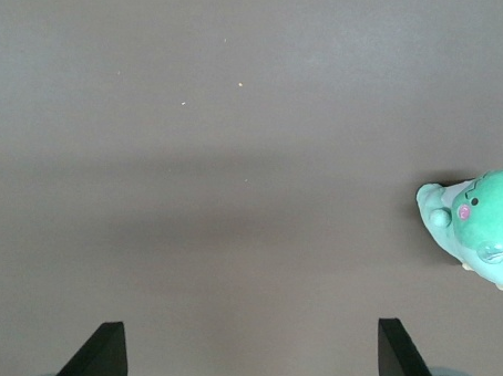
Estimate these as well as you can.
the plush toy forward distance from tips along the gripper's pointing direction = 11 inches
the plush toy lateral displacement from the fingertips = right by 9 inches
